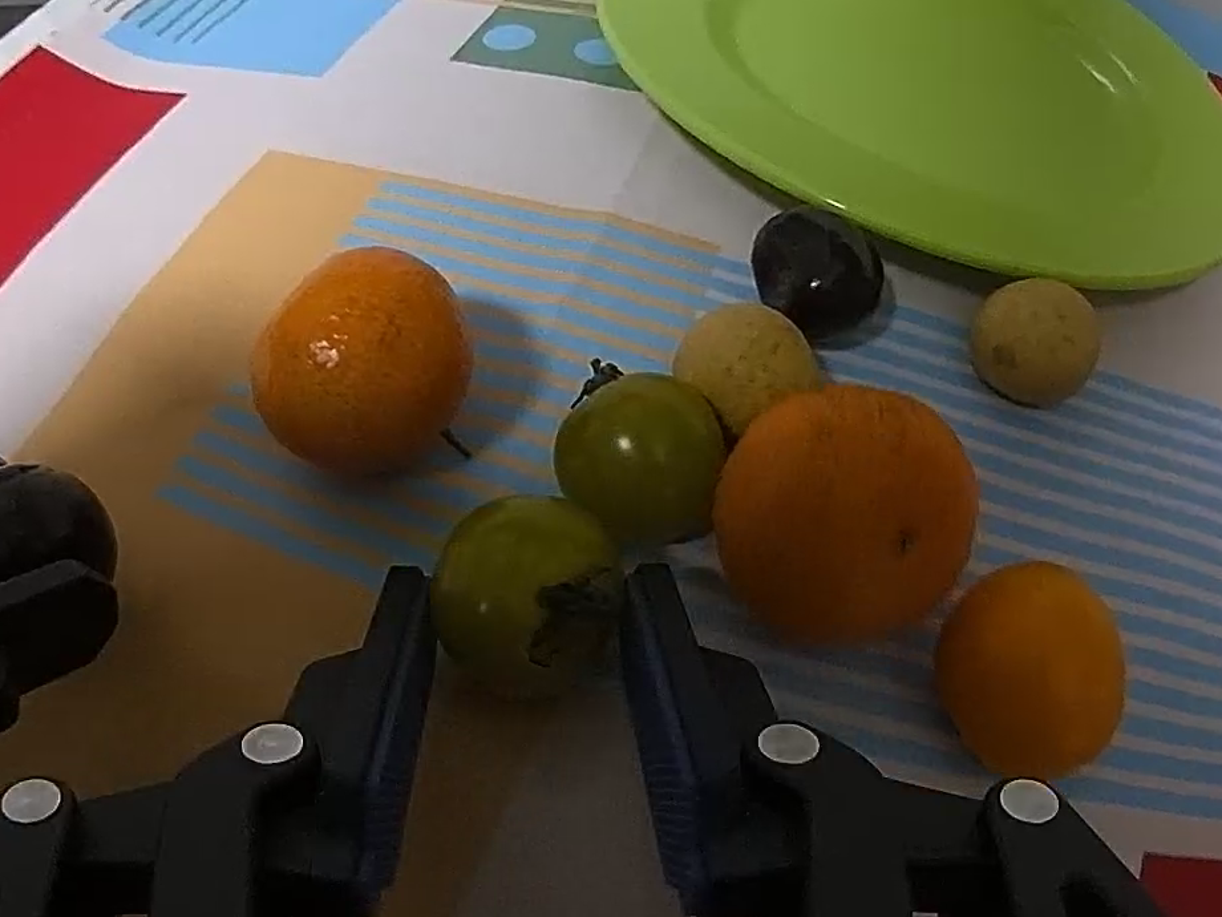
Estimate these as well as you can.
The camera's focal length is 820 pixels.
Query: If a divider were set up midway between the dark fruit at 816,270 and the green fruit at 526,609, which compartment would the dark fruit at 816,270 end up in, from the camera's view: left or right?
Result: Right.
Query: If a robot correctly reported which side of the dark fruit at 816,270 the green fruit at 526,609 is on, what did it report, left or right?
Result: Left.
